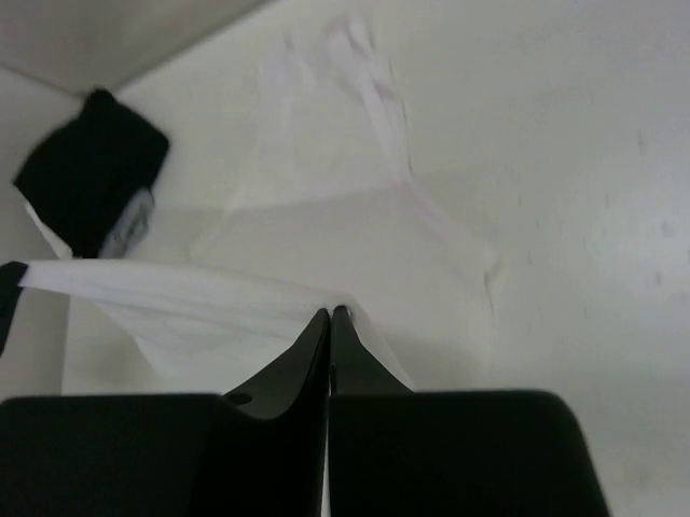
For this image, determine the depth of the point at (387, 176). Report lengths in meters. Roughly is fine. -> Depth: 0.36 m.
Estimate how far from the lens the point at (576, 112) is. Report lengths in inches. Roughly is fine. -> I'd say 11 in.
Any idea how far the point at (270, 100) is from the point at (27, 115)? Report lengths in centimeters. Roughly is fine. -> It comes to 52 cm.
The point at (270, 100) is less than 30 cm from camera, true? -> nope
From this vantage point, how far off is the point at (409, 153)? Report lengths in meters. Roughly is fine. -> 0.35 m, roughly.
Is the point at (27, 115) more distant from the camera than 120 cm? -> nope
